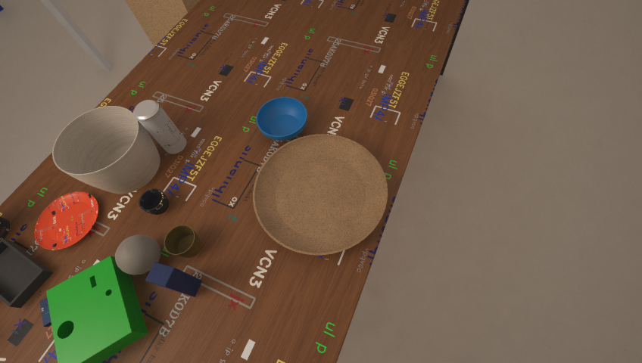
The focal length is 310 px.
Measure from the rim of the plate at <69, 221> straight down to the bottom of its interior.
0.008 m.
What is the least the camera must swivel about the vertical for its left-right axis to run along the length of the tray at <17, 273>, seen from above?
29 deg.
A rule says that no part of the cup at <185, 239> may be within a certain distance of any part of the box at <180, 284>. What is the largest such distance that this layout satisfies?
0.028 m.
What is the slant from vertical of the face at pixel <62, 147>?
2 deg.
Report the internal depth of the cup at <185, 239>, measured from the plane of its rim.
0.041 m.
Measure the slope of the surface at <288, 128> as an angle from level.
0 deg.
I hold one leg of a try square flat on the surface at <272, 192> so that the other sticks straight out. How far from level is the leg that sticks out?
68 deg.
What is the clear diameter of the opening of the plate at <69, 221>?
0.130 m.
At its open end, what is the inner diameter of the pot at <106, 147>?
0.167 m.
